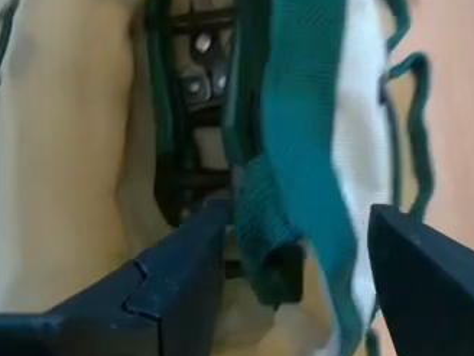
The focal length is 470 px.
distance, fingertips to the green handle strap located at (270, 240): 1 cm
